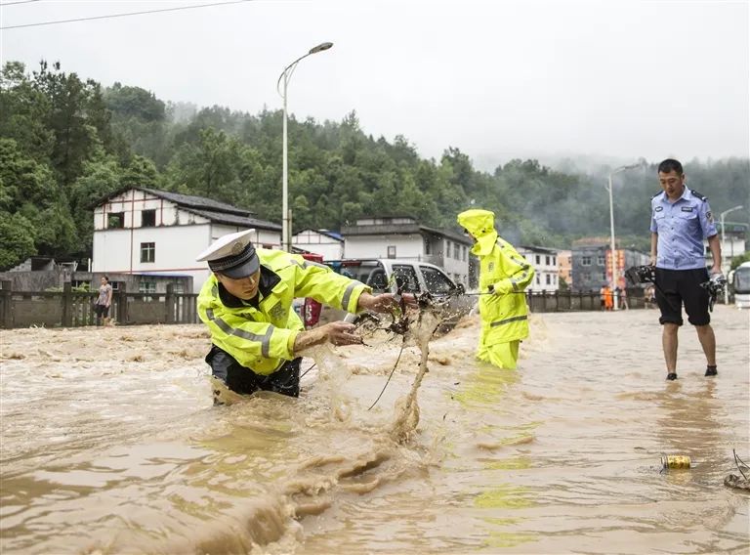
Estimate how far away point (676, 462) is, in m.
3.145
